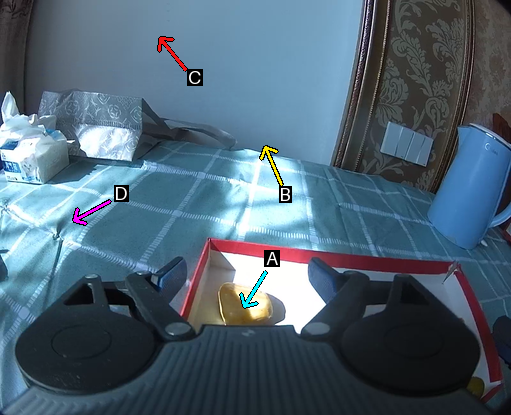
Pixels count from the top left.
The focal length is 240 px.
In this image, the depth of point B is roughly 64.5 cm.
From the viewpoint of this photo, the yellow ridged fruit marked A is 16.7 cm away.
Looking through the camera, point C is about 53.5 cm away.
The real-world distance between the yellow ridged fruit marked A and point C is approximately 71.0 cm.
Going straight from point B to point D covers 51.3 cm.
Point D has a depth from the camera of 24.4 cm.
